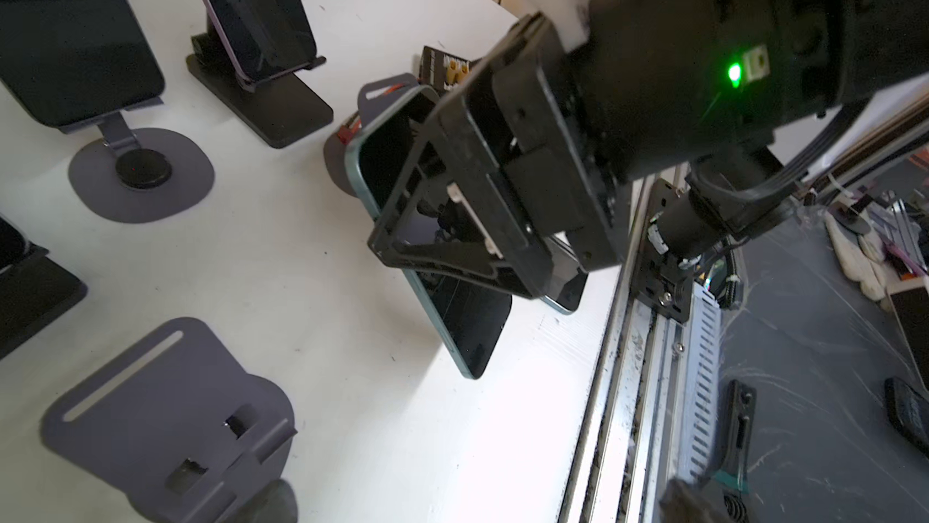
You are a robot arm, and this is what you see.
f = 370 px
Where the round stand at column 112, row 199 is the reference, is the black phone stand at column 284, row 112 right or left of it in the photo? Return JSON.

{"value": "right"}

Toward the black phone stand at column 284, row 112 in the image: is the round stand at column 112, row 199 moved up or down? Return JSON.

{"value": "up"}

